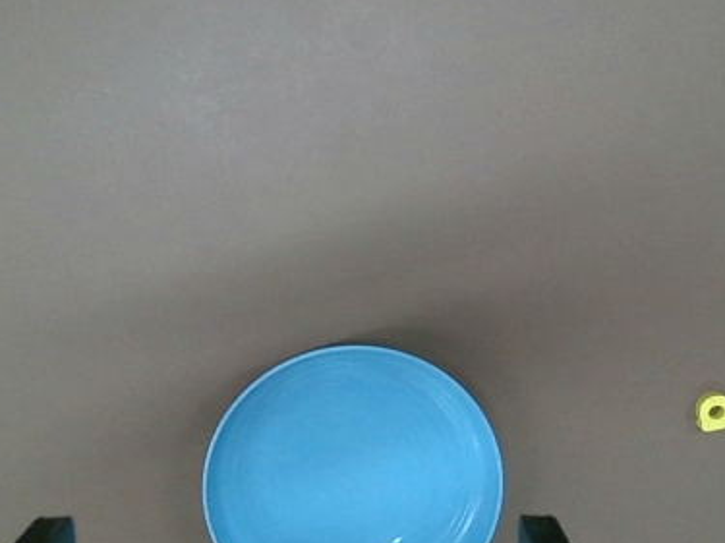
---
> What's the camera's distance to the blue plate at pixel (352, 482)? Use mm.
Roughly 515 millimetres from the viewpoint.
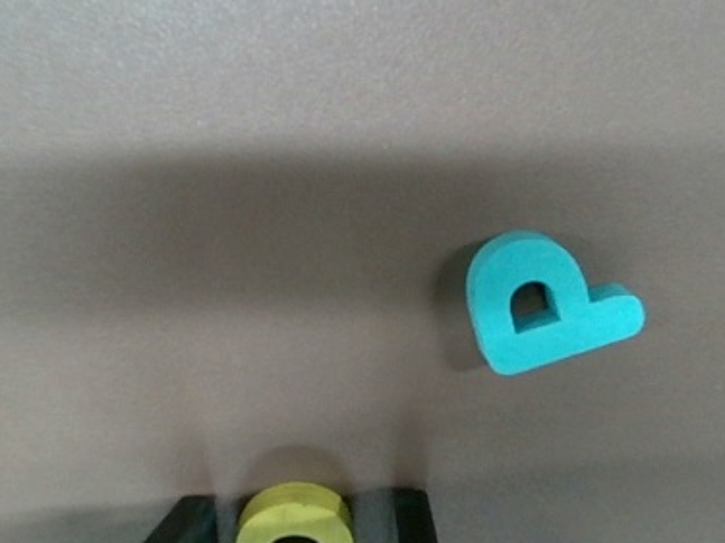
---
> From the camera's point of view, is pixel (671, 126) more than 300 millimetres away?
no
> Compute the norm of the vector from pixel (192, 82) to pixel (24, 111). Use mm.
About 30 millimetres apart.
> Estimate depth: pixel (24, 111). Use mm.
Maybe 129 millimetres.
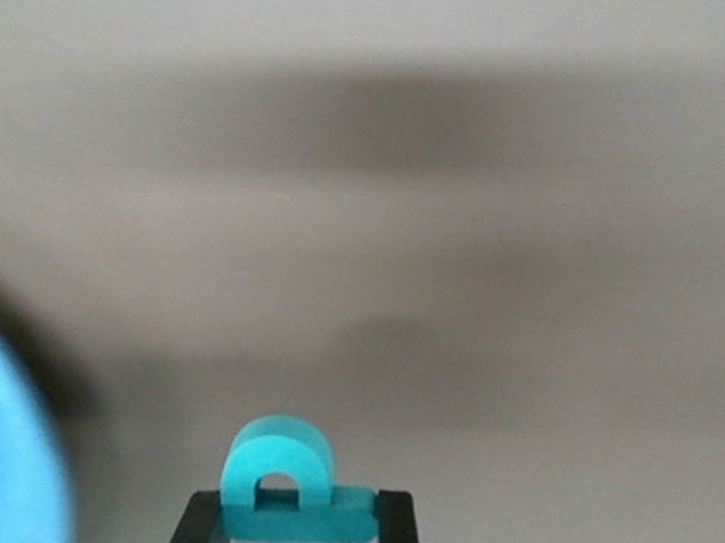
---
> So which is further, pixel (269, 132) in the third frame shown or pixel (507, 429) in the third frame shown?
The more distant is pixel (507, 429) in the third frame shown.
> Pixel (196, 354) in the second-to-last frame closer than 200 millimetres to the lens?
yes
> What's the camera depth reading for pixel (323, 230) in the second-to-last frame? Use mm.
140 millimetres, roughly.
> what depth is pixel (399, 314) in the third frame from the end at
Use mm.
About 504 millimetres.
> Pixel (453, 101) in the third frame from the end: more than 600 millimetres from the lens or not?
no
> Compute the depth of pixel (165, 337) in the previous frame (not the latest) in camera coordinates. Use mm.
Pixel (165, 337) in the previous frame (not the latest) sits about 142 millimetres away.
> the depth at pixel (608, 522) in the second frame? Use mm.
Maybe 163 millimetres.
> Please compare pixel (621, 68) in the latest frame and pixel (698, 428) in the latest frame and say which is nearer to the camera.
Pixel (621, 68) in the latest frame is nearer.
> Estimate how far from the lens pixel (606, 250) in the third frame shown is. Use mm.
The depth is 232 millimetres.
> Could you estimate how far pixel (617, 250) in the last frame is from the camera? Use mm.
About 232 millimetres from the camera.
